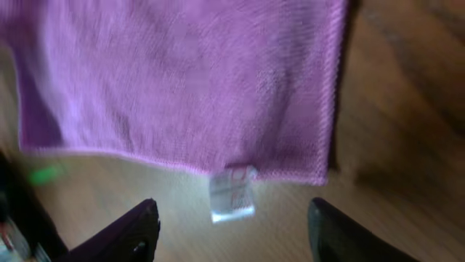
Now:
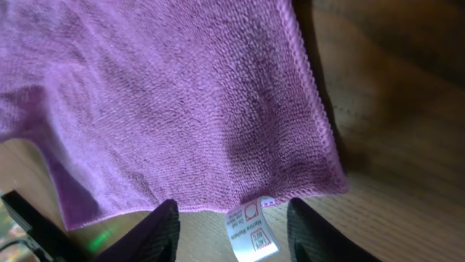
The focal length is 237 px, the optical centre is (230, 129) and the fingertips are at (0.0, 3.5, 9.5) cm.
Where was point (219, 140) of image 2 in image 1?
[224, 106]
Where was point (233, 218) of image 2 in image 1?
[218, 176]
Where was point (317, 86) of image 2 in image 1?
[336, 83]
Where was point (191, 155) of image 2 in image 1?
[188, 112]
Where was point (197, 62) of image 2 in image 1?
[238, 23]
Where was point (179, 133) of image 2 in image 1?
[186, 86]
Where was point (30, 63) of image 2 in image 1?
out of view
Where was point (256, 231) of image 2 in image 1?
[239, 192]
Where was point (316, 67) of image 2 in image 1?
[342, 66]
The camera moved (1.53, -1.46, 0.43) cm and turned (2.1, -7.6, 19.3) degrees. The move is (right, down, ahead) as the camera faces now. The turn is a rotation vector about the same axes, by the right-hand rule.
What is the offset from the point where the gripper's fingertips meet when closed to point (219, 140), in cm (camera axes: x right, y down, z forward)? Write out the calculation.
Match in image 1: (224, 106)
Lens distortion: small
Corrected for the turn = (224, 106) rotated by (-2.1, 7.6, -19.3) degrees = (249, 113)
Shift in x = 249 - 219 = 30 px
Pixels from centre = 249 - 230 = 19 px
Depth = (focal length * move right - pixels from centre * move ahead) / shift = (237 * 1.53 - 19 * 0.43) / 30 = (362.61 - 8.17) / 30 = 354.44 / 30 = 11.8 cm
Right of the camera = (x - centre x) * depth / focal length = (219 - 230) * 11.8 / 237 = -0.5 cm
Down from the camera = (y - centre y) * depth / focal length = (140 - 129) * 11.8 / 237 = 0.5 cm
Offset = (right, down, depth) - fingertips = (-0.5, 0.5, 11.8) - (0.0, 3.5, 9.5) = (-0.5, -3.0, 2.3) cm
Between the fingers? no
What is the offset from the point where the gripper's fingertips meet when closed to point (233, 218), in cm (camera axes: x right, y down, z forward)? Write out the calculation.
Match in image 1: (218, 176)
Lens distortion: small
Corrected for the turn = (218, 176) rotated by (-2.1, 7.6, -19.3) degrees = (267, 181)
Shift in y = 181 - 218 = -37 px
Pixels from centre = 181 - 129 = 52 px
Depth = (focal length * move down - pixels from centre * move ahead) / shift = (237 * (-1.46) - 52 * 0.43) / (-37) = (-346.02 - 22.36) / (-37) = -368.38 / (-37) = 10.0 cm
Right of the camera = (x - centre x) * depth / focal length = (233 - 230) * 10.0 / 237 = 0.1 cm
Down from the camera = (y - centre y) * depth / focal length = (218 - 129) * 10.0 / 237 = 3.8 cm
Offset = (right, down, depth) - fingertips = (0.1, 3.8, 10.0) - (0.0, 3.5, 9.5) = (0.1, 0.3, 0.5) cm
Between the fingers? yes
